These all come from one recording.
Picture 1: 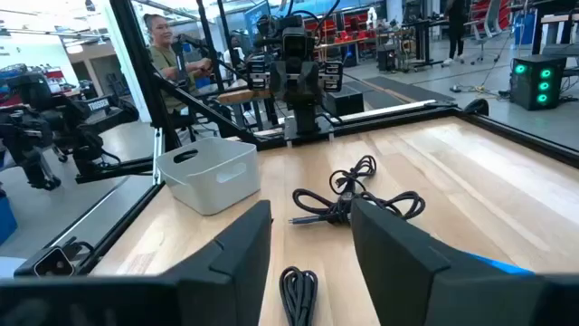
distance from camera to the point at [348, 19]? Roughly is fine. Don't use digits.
four hundred eighty-three centimetres
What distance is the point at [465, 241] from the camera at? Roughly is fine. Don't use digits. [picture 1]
thirty-three centimetres
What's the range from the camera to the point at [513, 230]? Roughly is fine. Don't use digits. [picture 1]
thirty-three centimetres
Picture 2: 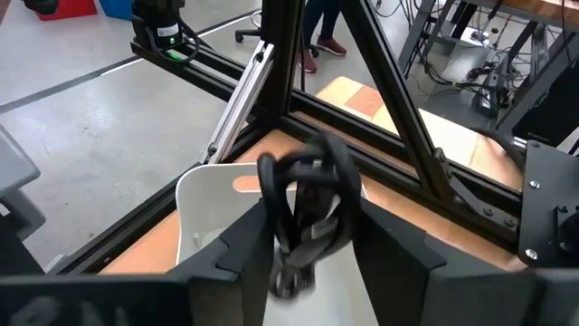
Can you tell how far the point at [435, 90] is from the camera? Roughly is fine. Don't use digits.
one hundred seventy-one centimetres
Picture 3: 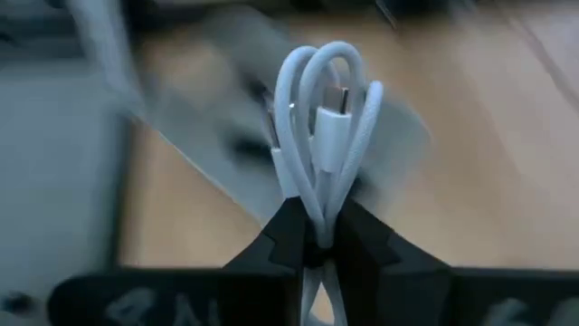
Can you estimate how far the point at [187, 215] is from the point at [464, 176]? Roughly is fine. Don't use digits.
twenty-seven centimetres
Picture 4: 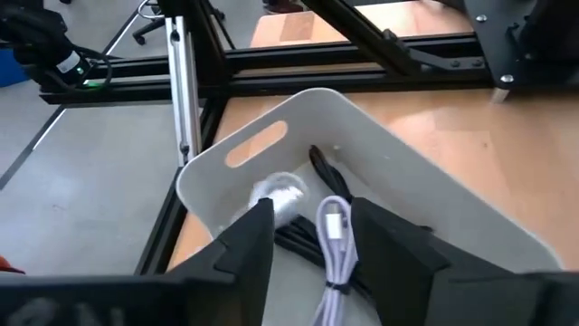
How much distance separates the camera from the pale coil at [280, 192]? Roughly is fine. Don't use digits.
twenty-four centimetres
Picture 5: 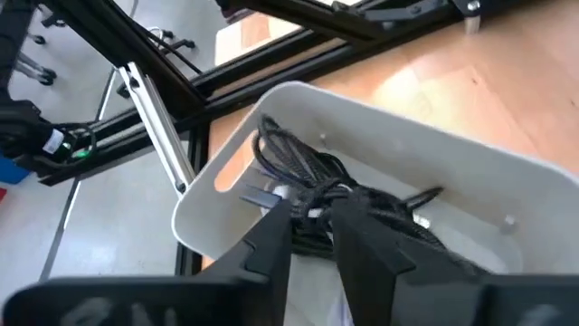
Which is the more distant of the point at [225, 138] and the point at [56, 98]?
the point at [56, 98]
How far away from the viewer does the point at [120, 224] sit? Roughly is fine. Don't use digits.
one hundred forty-six centimetres
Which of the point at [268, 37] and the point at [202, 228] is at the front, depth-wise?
the point at [202, 228]
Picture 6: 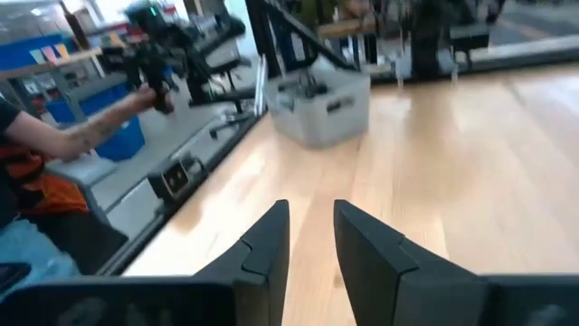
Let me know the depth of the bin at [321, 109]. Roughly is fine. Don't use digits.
forty-five centimetres
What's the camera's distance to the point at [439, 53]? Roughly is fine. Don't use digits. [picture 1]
four hundred ninety-seven centimetres
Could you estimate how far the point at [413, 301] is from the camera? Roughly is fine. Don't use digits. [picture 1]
seven centimetres
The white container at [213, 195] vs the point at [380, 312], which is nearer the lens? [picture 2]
the point at [380, 312]
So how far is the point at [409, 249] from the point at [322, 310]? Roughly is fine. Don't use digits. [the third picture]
nineteen centimetres
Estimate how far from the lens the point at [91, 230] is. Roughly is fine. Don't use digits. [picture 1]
fifty-three centimetres
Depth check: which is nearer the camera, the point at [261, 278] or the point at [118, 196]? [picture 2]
the point at [261, 278]
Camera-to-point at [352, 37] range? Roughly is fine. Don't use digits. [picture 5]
twenty-eight centimetres
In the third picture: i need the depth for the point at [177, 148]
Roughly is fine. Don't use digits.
twenty-eight centimetres
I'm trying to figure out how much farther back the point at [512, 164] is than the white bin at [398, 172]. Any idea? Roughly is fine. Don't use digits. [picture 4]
five centimetres
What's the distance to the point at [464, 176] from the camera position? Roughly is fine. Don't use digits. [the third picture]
twenty-eight centimetres
